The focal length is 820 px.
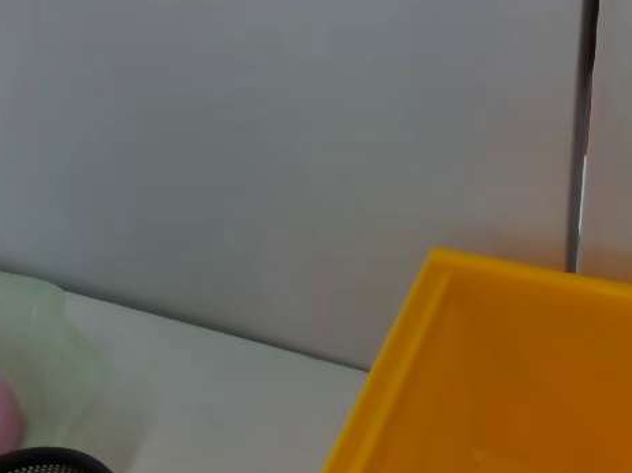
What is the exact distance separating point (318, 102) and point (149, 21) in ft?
0.28

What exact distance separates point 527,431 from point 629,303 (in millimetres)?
92

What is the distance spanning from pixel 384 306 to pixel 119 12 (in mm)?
189

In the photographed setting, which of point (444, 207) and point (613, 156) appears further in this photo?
point (444, 207)

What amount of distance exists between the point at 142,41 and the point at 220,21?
48 millimetres

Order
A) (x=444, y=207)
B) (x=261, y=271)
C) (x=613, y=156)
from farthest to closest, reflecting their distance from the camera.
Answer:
(x=261, y=271), (x=444, y=207), (x=613, y=156)

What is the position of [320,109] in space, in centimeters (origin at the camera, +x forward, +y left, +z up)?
(35.0, -0.2, 5.4)

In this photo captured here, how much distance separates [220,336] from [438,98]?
226 millimetres

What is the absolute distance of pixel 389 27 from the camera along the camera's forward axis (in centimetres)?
30.8

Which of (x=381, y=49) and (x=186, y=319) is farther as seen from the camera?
(x=186, y=319)

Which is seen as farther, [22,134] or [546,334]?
[22,134]

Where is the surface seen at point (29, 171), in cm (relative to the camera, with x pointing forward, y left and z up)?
(48.3, 16.7, 3.8)

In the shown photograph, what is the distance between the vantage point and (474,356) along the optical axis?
0.35 metres

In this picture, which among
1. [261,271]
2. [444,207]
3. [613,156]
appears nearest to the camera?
[613,156]

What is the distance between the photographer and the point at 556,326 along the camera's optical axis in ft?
1.07

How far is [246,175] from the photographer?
40.1 cm

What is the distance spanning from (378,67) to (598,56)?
3.26 inches

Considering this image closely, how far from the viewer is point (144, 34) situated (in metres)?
0.37

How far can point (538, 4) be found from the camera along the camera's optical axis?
0.28m

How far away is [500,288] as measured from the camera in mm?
325

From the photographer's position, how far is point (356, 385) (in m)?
0.44

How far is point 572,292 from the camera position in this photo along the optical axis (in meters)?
0.31

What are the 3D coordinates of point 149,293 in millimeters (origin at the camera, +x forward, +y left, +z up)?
(513, 103, -35)
